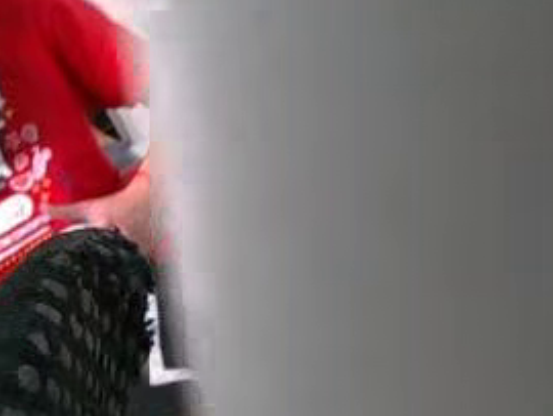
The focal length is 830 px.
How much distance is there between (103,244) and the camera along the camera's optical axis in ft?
0.295

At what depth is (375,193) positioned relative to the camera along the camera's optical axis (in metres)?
0.042

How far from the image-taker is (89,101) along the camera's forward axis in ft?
3.395

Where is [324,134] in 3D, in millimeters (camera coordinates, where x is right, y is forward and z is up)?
(2, 42, 4)

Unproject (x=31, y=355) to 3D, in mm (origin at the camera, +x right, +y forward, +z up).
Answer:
(-20, 68, -12)

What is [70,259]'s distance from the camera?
0.274 feet

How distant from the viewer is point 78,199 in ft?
3.243

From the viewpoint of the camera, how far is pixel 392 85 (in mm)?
40

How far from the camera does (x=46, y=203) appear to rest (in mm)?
978

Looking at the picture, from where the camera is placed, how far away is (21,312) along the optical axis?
0.072 metres

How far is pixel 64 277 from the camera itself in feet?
0.259
